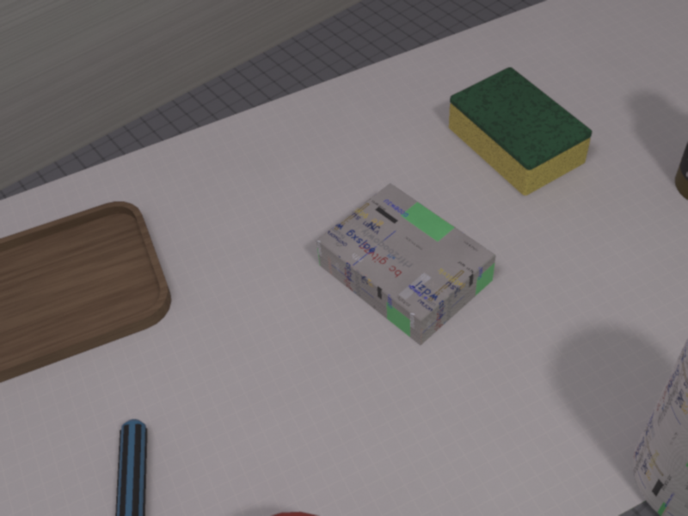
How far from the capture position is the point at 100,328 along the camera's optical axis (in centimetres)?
51.9

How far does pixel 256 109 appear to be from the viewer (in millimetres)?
654

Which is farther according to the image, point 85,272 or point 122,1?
point 122,1

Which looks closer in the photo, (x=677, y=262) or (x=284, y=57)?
(x=677, y=262)

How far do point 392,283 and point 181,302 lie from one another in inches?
5.57

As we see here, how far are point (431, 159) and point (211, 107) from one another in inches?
7.29

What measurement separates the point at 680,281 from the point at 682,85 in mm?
193

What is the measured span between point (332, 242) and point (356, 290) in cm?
3.4

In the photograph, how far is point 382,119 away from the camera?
0.638 meters

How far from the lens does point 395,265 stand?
0.514 meters

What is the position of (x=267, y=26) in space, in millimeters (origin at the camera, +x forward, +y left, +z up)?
(943, 88, 264)

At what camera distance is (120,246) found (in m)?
0.571

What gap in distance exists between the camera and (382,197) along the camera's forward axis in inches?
21.64

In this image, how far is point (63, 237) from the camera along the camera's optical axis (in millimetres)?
579

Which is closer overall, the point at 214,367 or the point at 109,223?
the point at 214,367

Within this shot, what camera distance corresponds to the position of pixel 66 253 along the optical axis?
1.870 feet

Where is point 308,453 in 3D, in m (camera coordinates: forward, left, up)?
(0.469, 0.020, -0.111)
